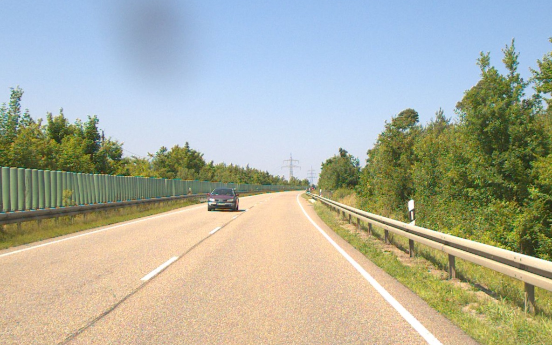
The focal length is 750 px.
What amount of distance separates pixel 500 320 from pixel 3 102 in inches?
1099

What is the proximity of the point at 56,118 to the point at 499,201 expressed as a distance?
46094 mm

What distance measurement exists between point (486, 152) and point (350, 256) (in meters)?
7.23

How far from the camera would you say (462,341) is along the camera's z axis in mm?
7471

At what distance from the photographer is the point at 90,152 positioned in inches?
2032

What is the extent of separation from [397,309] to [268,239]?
12424 mm

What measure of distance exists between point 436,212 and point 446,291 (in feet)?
57.6

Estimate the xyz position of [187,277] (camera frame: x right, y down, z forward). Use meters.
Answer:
(-1.48, 1.67, 12.59)

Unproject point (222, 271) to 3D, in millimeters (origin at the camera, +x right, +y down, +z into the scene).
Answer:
(-962, 1689, 13490)

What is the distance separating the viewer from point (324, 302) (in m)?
9.97

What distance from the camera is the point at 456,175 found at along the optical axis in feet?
81.4

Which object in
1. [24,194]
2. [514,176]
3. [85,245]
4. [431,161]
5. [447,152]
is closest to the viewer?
[85,245]

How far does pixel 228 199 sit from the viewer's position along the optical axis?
47849mm

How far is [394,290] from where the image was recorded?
36.4ft

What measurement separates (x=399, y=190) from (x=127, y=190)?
14892mm

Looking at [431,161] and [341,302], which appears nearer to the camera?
[341,302]

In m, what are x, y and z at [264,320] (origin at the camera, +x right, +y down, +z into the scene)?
(-0.14, 1.61, 8.59)

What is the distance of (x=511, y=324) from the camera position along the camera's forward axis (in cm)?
844

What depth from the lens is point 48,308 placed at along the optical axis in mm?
9334

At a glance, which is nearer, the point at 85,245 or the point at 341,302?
the point at 341,302

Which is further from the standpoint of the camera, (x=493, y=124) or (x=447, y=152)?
(x=447, y=152)

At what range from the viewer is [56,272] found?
1306 centimetres

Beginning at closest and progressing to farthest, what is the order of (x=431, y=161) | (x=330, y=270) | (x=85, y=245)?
(x=330, y=270)
(x=85, y=245)
(x=431, y=161)
